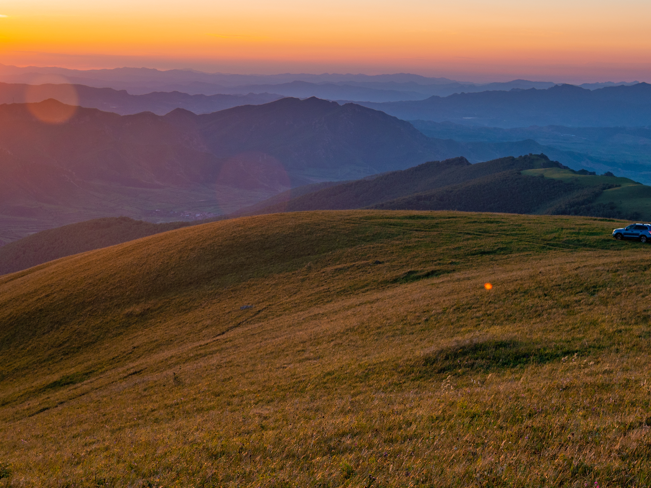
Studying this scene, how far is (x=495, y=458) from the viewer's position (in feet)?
38.0

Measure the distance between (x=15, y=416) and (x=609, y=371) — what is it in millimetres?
28299

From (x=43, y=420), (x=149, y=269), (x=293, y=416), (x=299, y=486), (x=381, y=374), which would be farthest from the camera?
(x=149, y=269)

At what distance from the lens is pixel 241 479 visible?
12.2 meters

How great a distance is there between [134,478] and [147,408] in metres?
11.0

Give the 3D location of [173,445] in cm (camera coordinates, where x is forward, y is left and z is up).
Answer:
(1603, 443, -585)

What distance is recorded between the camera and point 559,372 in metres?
19.1

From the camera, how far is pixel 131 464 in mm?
14644

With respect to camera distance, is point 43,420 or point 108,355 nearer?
point 43,420

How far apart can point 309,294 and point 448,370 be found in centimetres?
2307

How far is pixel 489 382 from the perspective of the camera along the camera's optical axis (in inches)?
753

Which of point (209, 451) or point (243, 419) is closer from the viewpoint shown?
point (209, 451)

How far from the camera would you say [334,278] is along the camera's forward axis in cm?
4654

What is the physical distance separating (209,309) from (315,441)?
104 feet

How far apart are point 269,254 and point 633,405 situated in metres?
43.1

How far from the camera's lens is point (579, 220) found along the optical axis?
63.9 metres

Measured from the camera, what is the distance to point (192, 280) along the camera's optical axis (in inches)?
2017

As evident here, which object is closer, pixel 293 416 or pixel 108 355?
pixel 293 416

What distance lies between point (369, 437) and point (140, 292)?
4015 cm

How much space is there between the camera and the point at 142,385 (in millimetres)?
28530

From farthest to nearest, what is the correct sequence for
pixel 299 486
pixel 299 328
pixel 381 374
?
pixel 299 328, pixel 381 374, pixel 299 486

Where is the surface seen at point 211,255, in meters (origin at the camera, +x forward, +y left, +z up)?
(56.12, 11.78, -1.23)

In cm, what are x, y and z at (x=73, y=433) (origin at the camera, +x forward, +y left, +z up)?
(2187, 1005, -755)
